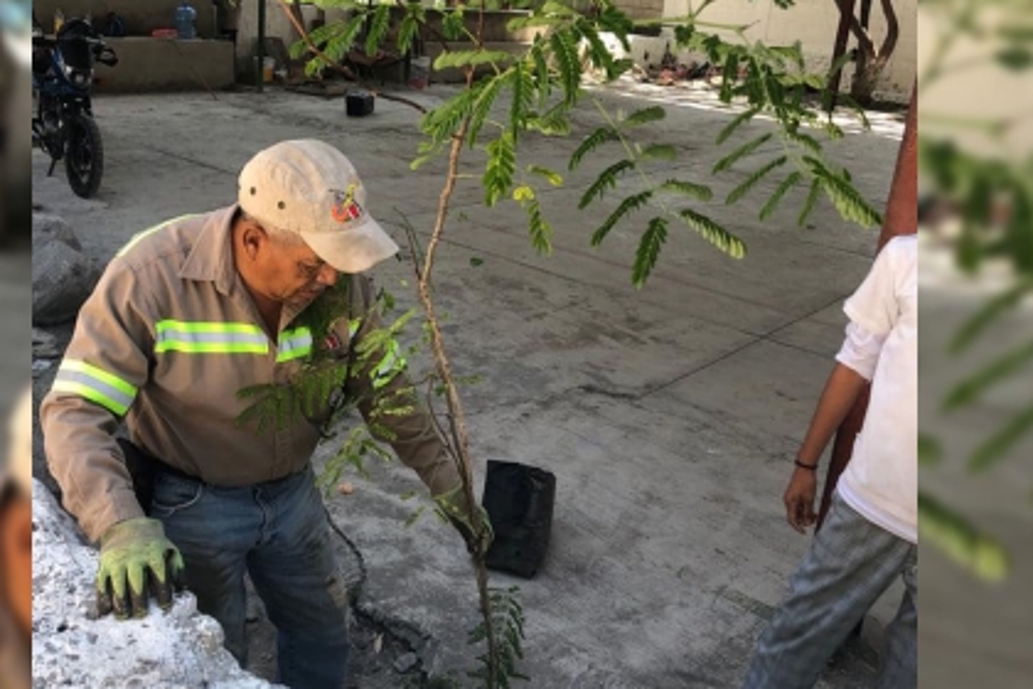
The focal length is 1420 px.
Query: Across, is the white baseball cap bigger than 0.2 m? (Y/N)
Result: N
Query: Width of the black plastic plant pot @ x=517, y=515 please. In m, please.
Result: 0.17 m
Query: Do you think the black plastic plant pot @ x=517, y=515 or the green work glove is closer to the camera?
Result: the green work glove
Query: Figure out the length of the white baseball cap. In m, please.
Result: 0.30 m
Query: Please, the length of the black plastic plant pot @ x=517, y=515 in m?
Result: 0.29 m
